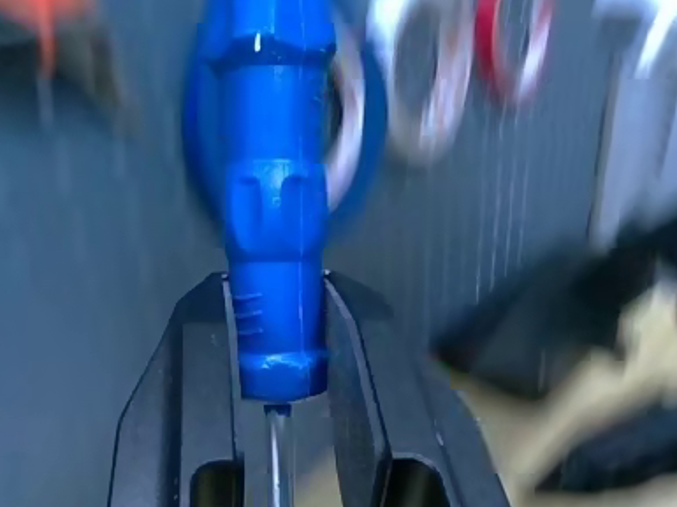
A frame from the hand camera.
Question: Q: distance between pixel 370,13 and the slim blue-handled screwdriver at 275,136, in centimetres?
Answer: About 25.0 centimetres.

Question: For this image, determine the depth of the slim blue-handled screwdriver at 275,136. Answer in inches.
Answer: About 4.6 inches.

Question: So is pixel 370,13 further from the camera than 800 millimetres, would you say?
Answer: Nope.

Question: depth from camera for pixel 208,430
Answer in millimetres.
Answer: About 85 millimetres.

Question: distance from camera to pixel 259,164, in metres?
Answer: About 0.117 metres.

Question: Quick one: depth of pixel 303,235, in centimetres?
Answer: About 12.0 centimetres.

